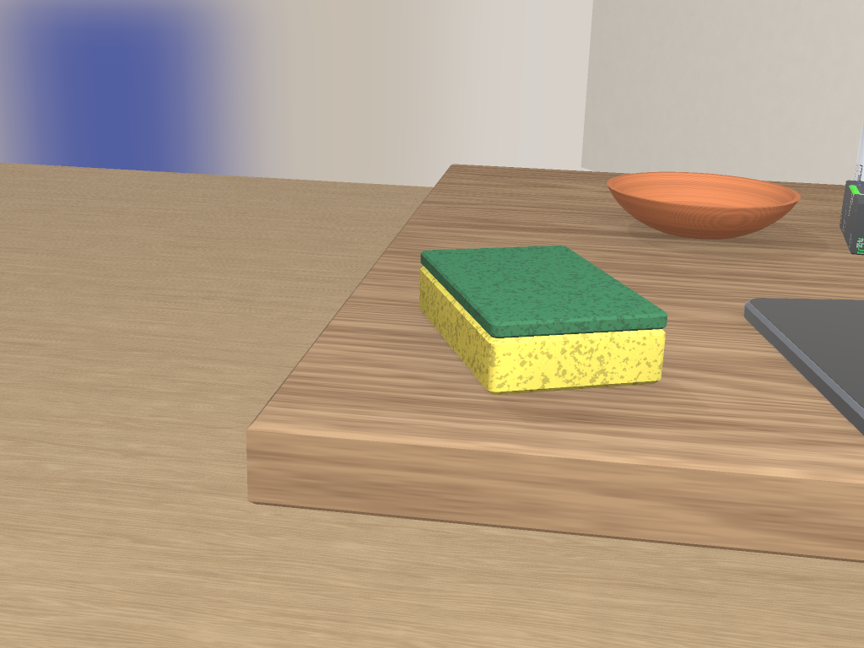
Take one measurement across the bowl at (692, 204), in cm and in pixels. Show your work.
Physical size ≈ 9.7 cm
Edges: (615, 199), (788, 212)
Apparent size = √((788 - 615)² + (212 - 199)²) = 173 px
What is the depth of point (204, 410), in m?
2.474
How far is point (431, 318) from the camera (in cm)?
45.5
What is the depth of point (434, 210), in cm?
68.1
